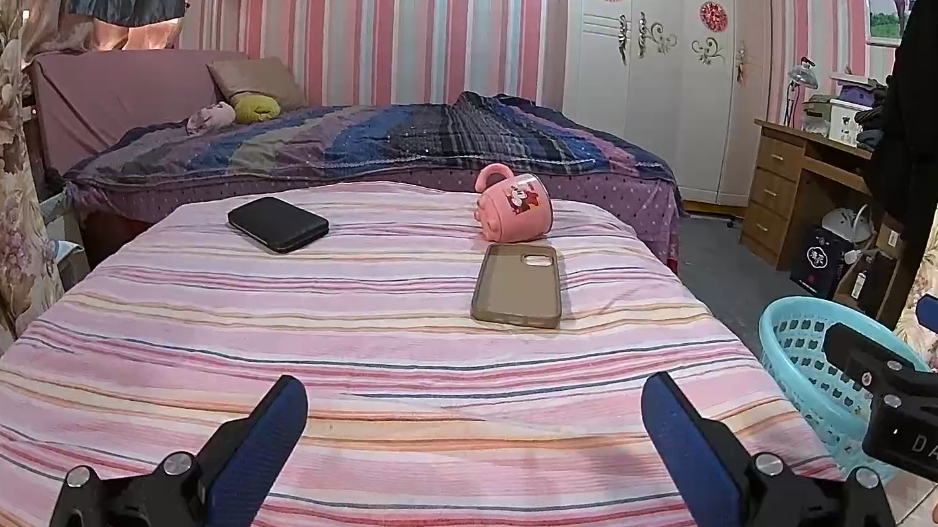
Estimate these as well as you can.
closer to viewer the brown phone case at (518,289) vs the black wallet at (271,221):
brown phone case
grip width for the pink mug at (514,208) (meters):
0.084
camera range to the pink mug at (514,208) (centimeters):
45.4
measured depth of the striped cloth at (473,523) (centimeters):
16.8
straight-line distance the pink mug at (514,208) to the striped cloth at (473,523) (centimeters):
34.4
